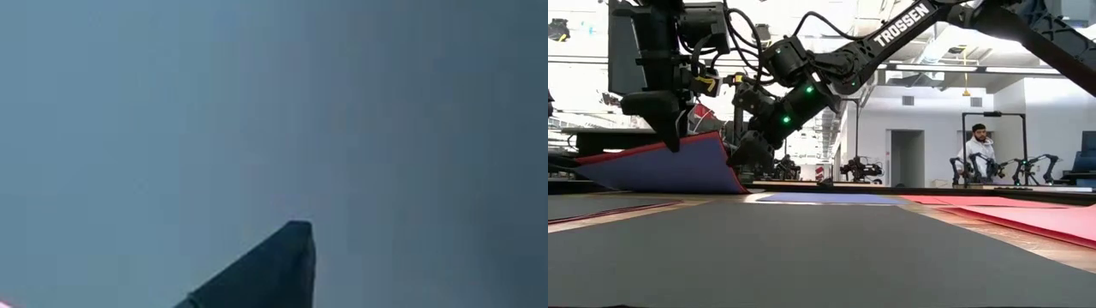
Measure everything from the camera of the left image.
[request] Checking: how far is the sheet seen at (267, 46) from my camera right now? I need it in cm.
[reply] 19 cm
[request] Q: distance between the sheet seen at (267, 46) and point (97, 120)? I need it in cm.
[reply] 8 cm
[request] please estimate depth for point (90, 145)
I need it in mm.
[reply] 245 mm
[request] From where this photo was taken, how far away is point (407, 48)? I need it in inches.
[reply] 7 in
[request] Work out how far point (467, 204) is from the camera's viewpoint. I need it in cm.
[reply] 17 cm
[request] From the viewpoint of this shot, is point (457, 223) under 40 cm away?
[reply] yes
